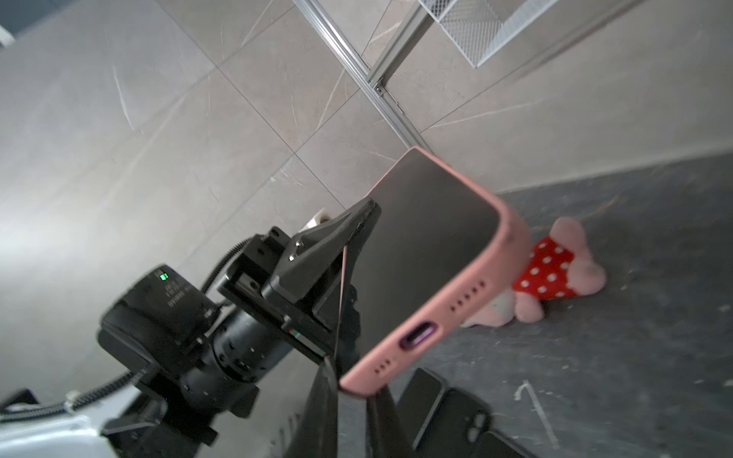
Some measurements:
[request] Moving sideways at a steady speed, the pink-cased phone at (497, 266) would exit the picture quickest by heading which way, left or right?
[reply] Right
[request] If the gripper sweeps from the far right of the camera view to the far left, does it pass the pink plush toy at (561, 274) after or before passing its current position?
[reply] Before
